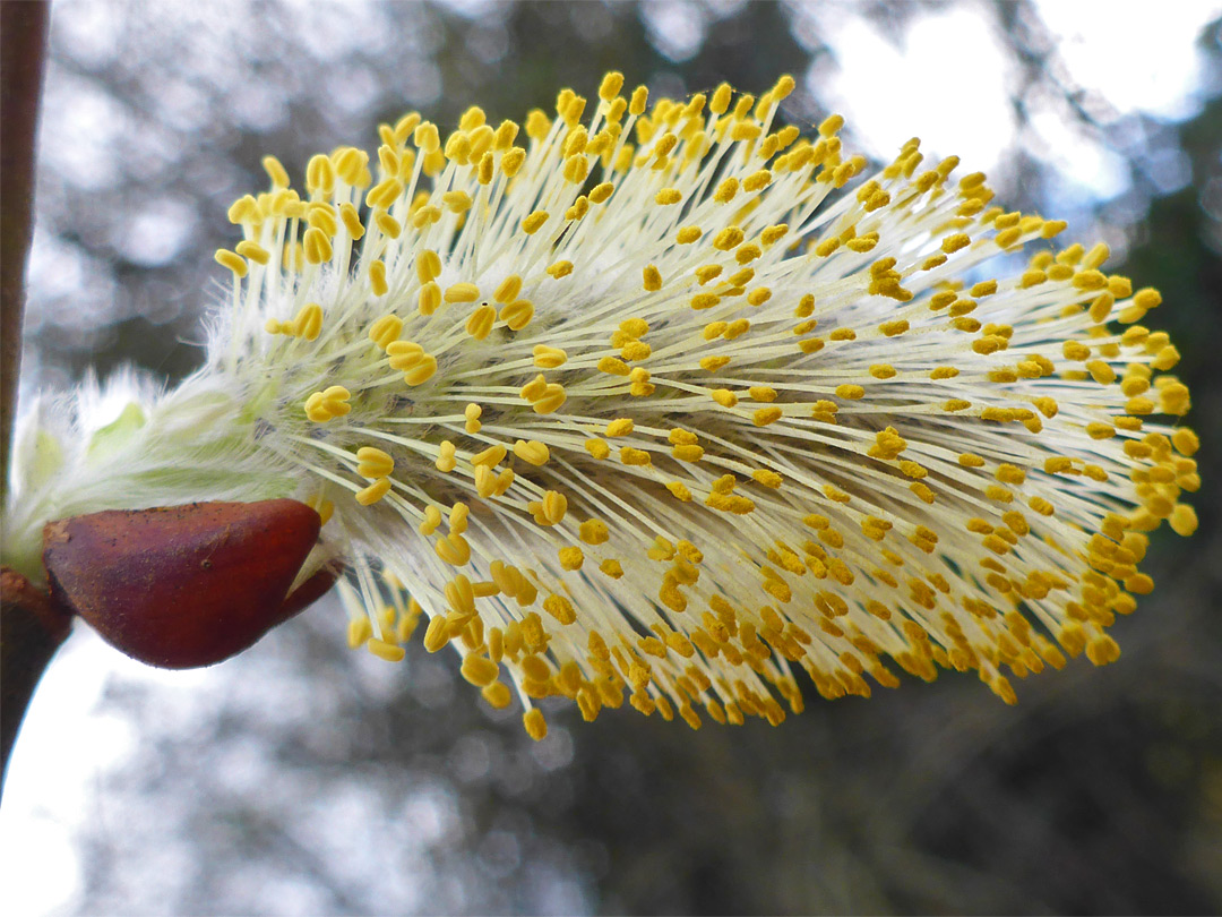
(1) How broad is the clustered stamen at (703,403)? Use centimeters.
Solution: 2.3 cm.
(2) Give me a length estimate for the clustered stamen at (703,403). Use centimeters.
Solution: 3.5 cm.
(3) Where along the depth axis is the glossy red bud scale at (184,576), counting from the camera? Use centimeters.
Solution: 4.2 cm.
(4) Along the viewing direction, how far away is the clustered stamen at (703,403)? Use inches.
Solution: 1.8 in.
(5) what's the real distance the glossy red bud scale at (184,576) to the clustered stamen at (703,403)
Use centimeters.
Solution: 1.8 cm.
